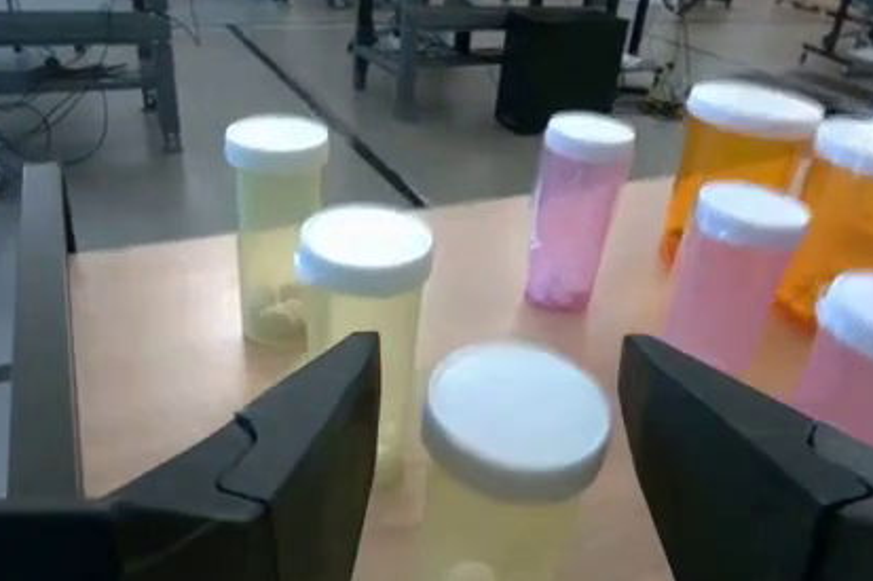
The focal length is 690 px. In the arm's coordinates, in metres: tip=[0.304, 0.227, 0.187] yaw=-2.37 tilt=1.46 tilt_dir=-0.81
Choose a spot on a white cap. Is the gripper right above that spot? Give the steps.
White cap: pixel (518, 410)
Spot straight below the gripper: (514, 368)
Offset right in the image ≈ 0.000 m
Offset up in the image ≈ -0.011 m
Image right, in the arm's axes = (cos(yaw), sin(yaw)) = (cos(-2.37), sin(-2.37)) = (-0.717, -0.697)
Image up, in the arm's axes = (-sin(yaw), cos(yaw)) = (0.697, -0.717)
Move = offset right × image right + offset up × image up = 0.000 × (-0.717, -0.697) + (-0.011) × (0.697, -0.717) = (-0.008, 0.008) m
New position = tip + move = (0.304, 0.227) + (-0.008, 0.008) = (0.296, 0.235) m
Distance to move = √((-0.008)² + 0.008²) = 0.011 m
Lined up (within 0.02 m)? 0.011 < 0.02, so yes
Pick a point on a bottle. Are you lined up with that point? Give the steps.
Bottle: pixel (588, 140)
Spot straight below the gripper: (514, 368)
Offset right in the image ≈ 0.032 m
Offset up in the image ≈ 0.113 m
Image right, in the arm's axes = (cos(yaw), sin(yaw)) = (cos(-2.37), sin(-2.37)) = (-0.717, -0.697)
Image up, in the arm's axes = (-sin(yaw), cos(yaw)) = (0.697, -0.717)
Move = offset right × image right + offset up × image up = 0.032 × (-0.717, -0.697) + 0.113 × (0.697, -0.717) = (0.056, -0.103) m
New position = tip + move = (0.304, 0.227) + (0.056, -0.103) = (0.360, 0.124) m
Distance to move = √(0.056² + (-0.103)²) = 0.117 m
Lined up (within 0.02 m)? 0.117 ≥ 0.02, so no
